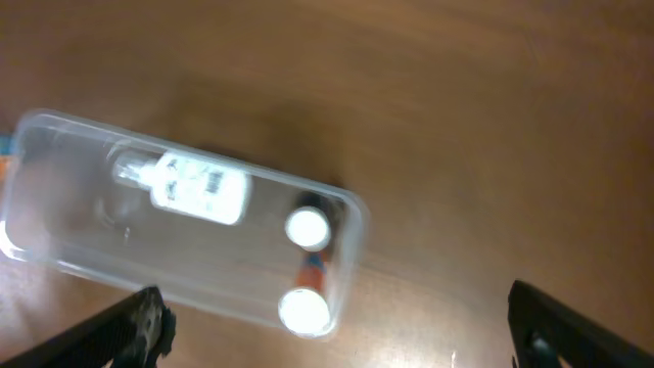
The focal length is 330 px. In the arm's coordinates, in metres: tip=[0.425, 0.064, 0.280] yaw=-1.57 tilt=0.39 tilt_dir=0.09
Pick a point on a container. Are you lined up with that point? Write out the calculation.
Container: pixel (109, 216)
Where the gripper would land: (333, 202)
Gap right in the picture ≈ -0.271 m
Gap up in the picture ≈ -0.021 m
Picture right, in the arm's axes = (cos(yaw), sin(yaw)) = (cos(-1.57), sin(-1.57)) = (0.001, -1.000)
Picture up, in the arm's axes = (-sin(yaw), cos(yaw)) = (1.000, 0.001)
Move = gap right × picture right + gap up × picture up = -0.271 × (0.001, -1.000) + (-0.021) × (1.000, 0.001) = (-0.021, 0.271) m
Goal = tip + move = (0.425, 0.064) + (-0.021, 0.271) = (0.404, 0.335) m
Distance to move = √((-0.021)² + 0.271²) = 0.272 m
Lined up (within 0.02 m)? 0.272 ≥ 0.02, so no
